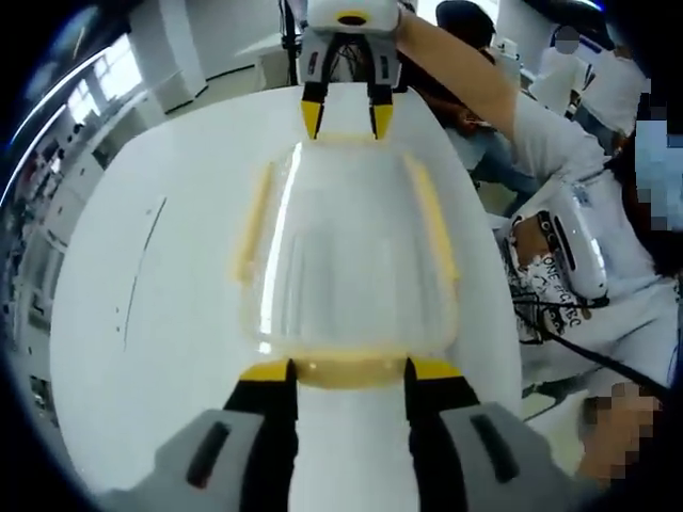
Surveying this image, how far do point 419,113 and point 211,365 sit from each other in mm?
600

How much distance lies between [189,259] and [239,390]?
27.0cm

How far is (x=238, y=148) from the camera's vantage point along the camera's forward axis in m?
0.376

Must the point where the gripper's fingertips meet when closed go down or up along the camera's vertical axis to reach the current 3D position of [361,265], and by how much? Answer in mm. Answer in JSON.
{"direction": "up", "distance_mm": 42}

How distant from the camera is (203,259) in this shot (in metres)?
0.265

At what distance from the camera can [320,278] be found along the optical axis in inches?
7.42

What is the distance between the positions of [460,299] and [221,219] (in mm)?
340

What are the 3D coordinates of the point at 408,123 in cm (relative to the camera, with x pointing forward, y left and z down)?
(40.0, -12.9, -27.5)

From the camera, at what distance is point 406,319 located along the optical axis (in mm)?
170

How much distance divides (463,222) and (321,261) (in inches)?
8.34

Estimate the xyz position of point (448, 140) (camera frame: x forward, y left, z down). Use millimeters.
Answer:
(376, -205, -231)

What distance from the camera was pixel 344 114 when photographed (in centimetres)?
41.7

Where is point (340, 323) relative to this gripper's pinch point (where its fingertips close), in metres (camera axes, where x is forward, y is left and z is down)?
(0.046, 0.002, 0.003)

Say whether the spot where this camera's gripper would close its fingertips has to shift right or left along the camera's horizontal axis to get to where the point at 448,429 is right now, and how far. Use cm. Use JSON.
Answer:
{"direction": "right", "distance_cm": 3.2}

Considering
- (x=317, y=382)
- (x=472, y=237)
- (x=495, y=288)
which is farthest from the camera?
(x=472, y=237)

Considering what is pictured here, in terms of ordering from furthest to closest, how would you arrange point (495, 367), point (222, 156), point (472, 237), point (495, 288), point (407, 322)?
point (222, 156) > point (472, 237) > point (495, 288) > point (495, 367) > point (407, 322)

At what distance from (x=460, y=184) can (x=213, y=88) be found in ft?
14.006

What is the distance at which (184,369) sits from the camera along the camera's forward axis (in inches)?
7.73

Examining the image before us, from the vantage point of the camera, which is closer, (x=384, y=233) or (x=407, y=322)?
(x=407, y=322)

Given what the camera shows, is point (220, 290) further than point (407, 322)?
Yes

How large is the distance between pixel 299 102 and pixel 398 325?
543mm

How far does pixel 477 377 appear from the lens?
19.2 cm

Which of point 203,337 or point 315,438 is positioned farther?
point 203,337

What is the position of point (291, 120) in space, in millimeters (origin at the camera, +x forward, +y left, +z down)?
(414, 118, -292)

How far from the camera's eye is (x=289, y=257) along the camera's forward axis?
19.7 centimetres

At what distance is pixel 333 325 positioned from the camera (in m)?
0.170

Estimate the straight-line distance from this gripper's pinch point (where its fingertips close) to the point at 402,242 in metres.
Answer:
0.113
